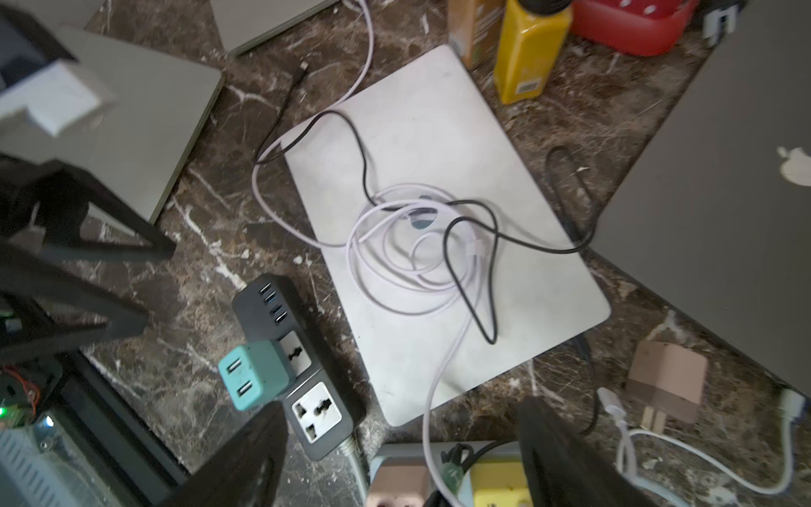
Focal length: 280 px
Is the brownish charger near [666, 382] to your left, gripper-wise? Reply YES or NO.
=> NO
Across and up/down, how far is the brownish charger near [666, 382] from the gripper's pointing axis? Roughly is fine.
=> right: 0.19 m / down: 0.08 m
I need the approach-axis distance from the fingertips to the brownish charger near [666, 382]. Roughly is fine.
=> 0.08 m
